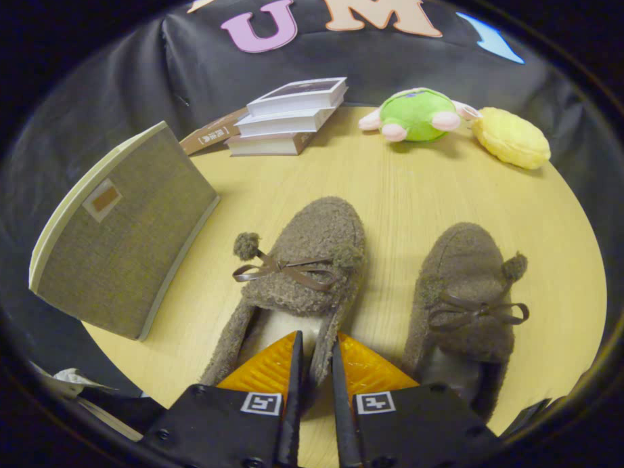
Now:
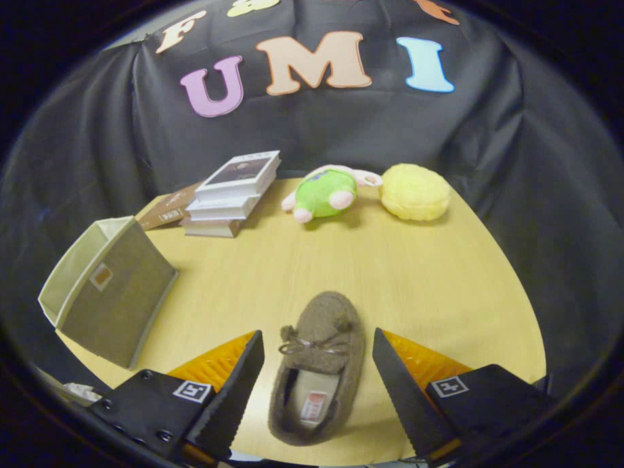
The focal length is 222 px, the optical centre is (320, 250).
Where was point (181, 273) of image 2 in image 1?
[225, 198]
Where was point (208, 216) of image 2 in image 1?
[264, 131]
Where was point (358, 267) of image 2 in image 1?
[469, 201]
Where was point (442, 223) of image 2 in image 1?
[540, 177]
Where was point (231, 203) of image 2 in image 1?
[297, 114]
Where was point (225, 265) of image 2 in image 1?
[288, 186]
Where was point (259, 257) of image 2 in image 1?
[336, 177]
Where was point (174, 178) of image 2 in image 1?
[217, 112]
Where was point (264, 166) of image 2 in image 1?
[335, 85]
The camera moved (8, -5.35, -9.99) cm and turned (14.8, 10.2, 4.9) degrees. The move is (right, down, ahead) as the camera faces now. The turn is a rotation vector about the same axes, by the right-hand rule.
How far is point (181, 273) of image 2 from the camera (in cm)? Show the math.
Match in image 1: (225, 198)
Lens distortion: too large to triangulate
Estimated depth: about 40.4 cm
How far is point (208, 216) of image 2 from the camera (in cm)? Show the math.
Match in image 1: (264, 131)
Lens distortion: too large to triangulate
Estimated depth: about 46.8 cm
